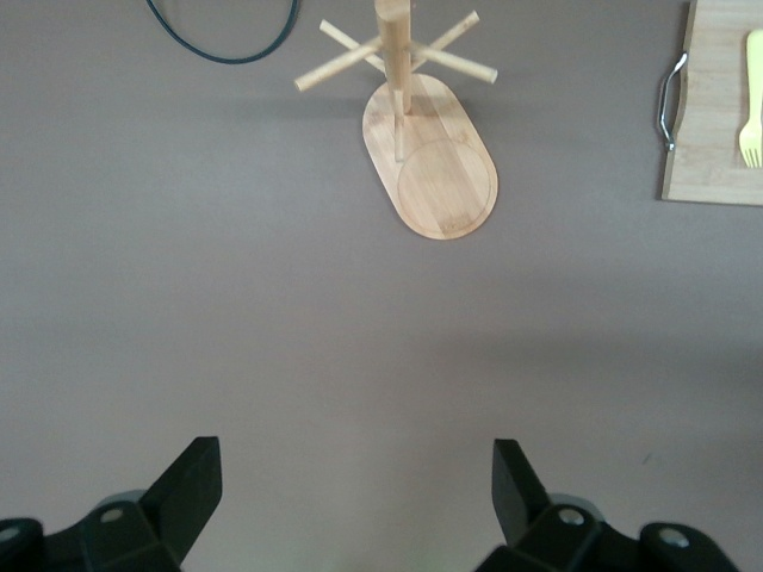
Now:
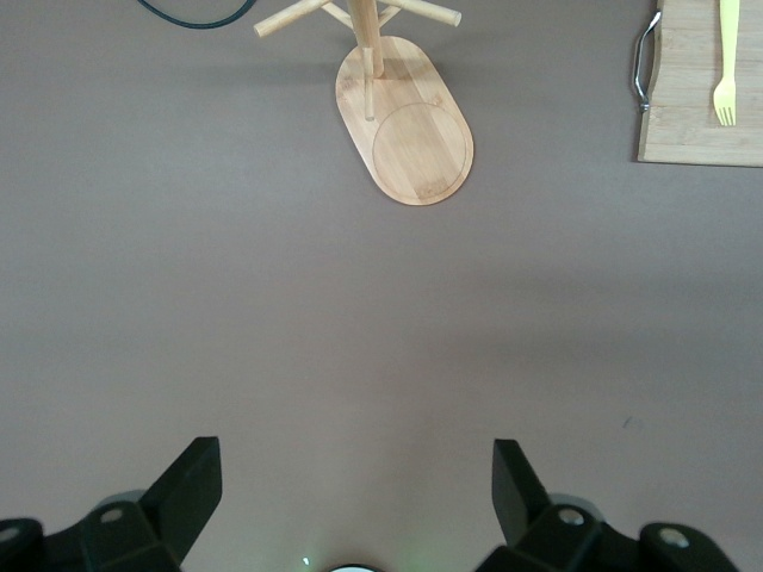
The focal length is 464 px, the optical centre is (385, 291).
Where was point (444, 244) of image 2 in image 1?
[466, 278]
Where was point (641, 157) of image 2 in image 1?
[666, 196]
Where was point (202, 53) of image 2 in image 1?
[232, 86]
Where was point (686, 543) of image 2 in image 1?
on the gripper
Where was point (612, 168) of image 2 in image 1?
[635, 206]
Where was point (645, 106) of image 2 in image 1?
[670, 146]
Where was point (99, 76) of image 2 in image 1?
[132, 108]
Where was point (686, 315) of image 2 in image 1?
[708, 353]
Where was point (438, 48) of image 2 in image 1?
[464, 85]
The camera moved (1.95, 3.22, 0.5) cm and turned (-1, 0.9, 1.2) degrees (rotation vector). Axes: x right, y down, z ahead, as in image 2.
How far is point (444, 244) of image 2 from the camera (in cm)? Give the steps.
Same point in image 1: (466, 278)
Lens distortion: small
With the camera's turn undone = (466, 278) rotated by (1, -0.9, -1.2) degrees = (458, 268)
Disparity in y = 268 - 244 = 24 px
Pixels from centre = 268 - 291 = -23 px
Depth = (focal length * move down - pixels from centre * move ahead) / disparity = (464 * 3.22 - (-23) * 0.5) / 24 = (1494.08 - (-11.5)) / 24 = 1505.58 / 24 = 62.7 cm
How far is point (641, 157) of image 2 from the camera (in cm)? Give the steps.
Same point in image 1: (666, 196)
Lens distortion: small
With the camera's turn undone = (666, 196) rotated by (1, -0.9, -1.2) degrees = (655, 183)
Disparity in y = 183 - 157 = 26 px
Pixels from centre = 183 - 291 = -108 px
Depth = (focal length * move down - pixels from centre * move ahead) / disparity = (464 * 3.22 - (-108) * 0.5) / 26 = (1494.08 - (-54)) / 26 = 1548.08 / 26 = 59.5 cm
